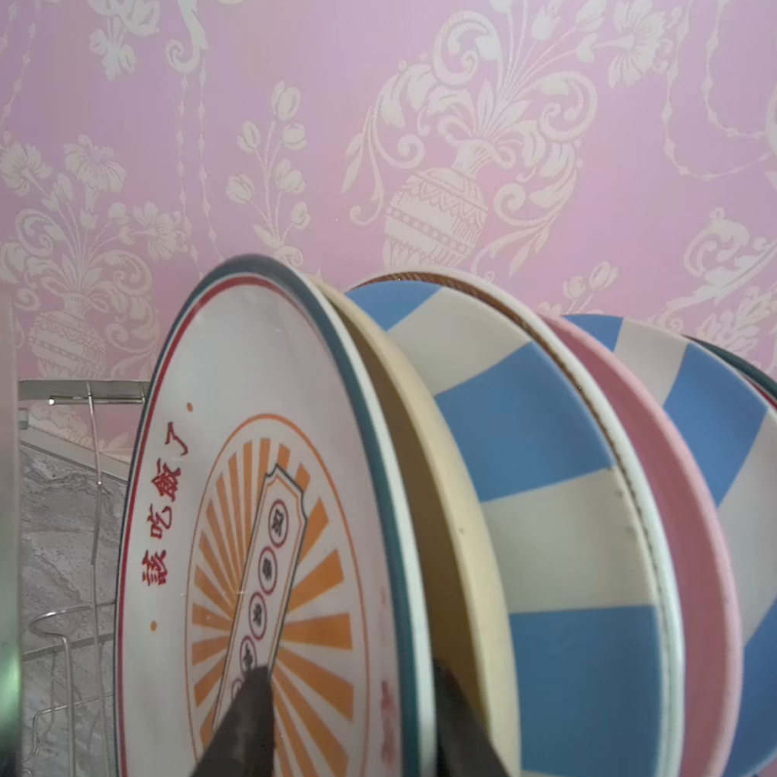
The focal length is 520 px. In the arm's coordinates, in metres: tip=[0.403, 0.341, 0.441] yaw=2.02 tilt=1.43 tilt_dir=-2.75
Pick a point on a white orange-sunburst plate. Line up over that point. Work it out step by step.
White orange-sunburst plate: at (240, 504)
Spot straight below the gripper: (344, 693)
Error right in the picture: about -0.021 m
Error up in the picture: about 0.072 m
Picture right, in the arm's axes = (cos(yaw), sin(yaw)) = (cos(2.02), sin(2.02)) = (-0.434, 0.901)
Picture up, in the arm's axes = (-sin(yaw), cos(yaw)) = (-0.901, -0.434)
Move = error right * picture right + error up * picture up = -0.021 * (-0.434, 0.901) + 0.072 * (-0.901, -0.434) = (-0.056, -0.050) m
Goal = tip + move = (0.403, 0.341) + (-0.056, -0.050) = (0.347, 0.291) m
Length of the move = sqrt((-0.056)^2 + (-0.050)^2) = 0.075 m
Lined up already (within 0.02 m)? 0.075 >= 0.02, so no
